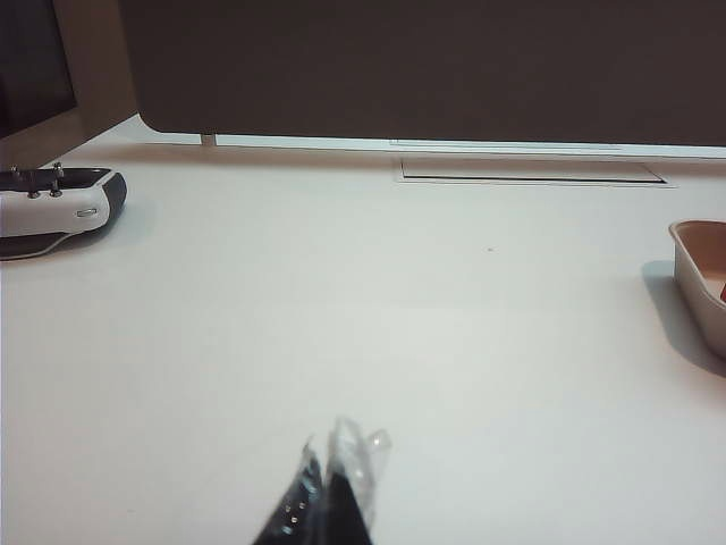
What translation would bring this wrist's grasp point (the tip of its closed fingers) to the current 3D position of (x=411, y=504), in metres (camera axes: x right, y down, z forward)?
(0.029, 0.083, 0.175)

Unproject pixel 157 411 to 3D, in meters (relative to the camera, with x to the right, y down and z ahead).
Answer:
(-0.135, 0.086, 0.325)

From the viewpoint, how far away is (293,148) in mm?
848

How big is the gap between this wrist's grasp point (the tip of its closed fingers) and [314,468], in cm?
20.9

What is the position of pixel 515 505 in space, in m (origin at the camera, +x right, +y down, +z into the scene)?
(0.075, 0.121, 0.270)

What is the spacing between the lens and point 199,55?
76.9 cm

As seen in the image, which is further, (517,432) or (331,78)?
(331,78)

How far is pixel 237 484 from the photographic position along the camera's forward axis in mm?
279

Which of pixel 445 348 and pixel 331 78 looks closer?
pixel 445 348

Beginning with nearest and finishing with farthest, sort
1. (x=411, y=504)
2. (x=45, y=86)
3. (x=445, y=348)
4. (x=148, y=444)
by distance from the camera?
(x=411, y=504)
(x=148, y=444)
(x=445, y=348)
(x=45, y=86)

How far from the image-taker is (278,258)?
1.670 ft

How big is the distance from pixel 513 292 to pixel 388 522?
25.8 centimetres

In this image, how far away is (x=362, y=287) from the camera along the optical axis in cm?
46.3

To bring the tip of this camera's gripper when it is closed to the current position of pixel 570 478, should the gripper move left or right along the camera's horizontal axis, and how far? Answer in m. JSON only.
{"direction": "right", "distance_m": 0.118}

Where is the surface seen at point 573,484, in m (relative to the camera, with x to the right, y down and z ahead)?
(0.110, 0.115, 0.283)

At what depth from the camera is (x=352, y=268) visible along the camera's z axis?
1.626 feet

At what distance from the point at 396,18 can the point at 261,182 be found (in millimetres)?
301

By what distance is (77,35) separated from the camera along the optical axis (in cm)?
237.3

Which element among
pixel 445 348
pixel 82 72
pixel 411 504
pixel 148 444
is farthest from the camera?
pixel 82 72

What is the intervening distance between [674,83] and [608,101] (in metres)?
0.095

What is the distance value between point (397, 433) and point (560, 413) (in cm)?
10.7

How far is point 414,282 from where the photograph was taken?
47.3 centimetres

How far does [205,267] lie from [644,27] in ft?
2.242

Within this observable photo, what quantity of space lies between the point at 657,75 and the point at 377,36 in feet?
1.368

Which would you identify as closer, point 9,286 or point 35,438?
point 35,438

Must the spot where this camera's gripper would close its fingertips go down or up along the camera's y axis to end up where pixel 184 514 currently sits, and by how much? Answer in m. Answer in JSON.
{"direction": "down", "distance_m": 0.084}

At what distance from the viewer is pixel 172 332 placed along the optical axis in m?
0.399
